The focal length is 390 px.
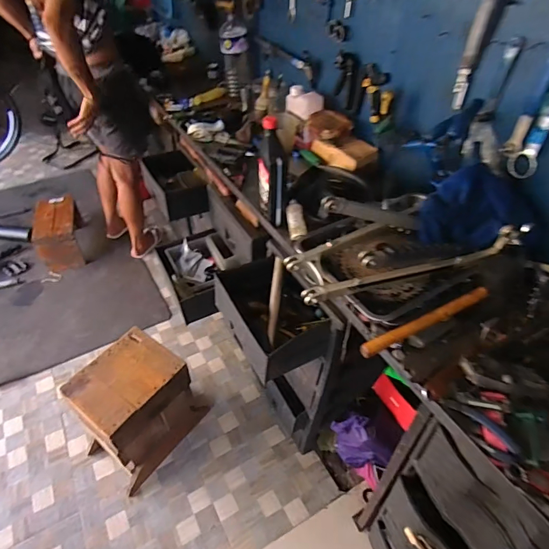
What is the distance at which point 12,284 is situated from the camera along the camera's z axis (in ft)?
6.421

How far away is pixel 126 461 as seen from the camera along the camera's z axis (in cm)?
125.8

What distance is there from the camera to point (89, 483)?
53.80 inches

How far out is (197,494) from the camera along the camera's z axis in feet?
4.393

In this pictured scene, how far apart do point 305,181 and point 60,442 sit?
130.3 centimetres

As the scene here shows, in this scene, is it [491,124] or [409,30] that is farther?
[409,30]

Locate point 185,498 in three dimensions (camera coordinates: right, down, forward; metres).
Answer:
(-0.298, 0.755, 1.327)

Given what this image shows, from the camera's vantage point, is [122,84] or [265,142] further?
[122,84]

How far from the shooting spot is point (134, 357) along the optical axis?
1273 millimetres

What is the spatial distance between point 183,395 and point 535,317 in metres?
1.091

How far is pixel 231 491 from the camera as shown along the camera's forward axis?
135.5cm

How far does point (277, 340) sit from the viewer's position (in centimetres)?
111.2

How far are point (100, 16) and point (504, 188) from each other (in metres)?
1.412

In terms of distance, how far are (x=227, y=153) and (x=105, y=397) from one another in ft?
2.719

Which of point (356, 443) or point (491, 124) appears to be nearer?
point (491, 124)

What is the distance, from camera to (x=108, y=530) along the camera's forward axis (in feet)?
4.155

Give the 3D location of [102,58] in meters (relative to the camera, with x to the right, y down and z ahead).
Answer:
(-0.630, -0.790, 1.444)

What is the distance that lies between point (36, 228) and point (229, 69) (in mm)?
1259

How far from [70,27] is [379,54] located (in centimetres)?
100.4

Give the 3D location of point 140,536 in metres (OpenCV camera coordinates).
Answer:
(-0.429, 0.836, 1.258)

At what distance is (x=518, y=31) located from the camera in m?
0.754

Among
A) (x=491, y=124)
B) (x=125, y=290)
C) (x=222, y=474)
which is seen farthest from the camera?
(x=125, y=290)

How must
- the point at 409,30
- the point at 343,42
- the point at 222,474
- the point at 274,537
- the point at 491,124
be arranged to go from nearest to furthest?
the point at 491,124 < the point at 409,30 < the point at 343,42 < the point at 274,537 < the point at 222,474
